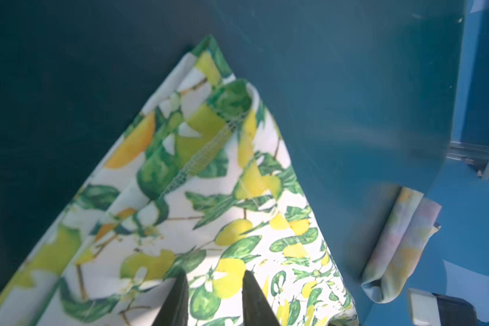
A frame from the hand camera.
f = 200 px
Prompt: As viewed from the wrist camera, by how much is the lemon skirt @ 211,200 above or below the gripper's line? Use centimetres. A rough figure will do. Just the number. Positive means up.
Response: 4

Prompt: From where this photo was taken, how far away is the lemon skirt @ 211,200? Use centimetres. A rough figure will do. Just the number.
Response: 7

